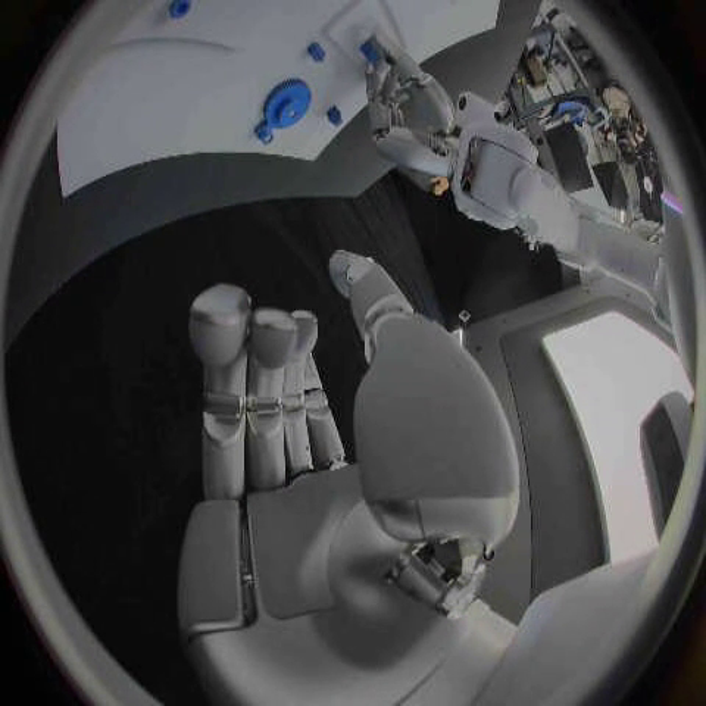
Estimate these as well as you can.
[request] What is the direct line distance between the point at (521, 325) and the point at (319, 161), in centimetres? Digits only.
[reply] 308
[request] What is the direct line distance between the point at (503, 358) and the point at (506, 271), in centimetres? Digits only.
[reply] 100
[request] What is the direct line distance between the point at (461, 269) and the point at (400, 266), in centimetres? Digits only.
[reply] 125
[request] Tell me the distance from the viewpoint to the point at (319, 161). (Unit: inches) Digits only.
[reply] 14
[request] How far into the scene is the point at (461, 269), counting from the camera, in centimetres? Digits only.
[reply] 248
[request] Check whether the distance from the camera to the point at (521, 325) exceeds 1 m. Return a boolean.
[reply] True
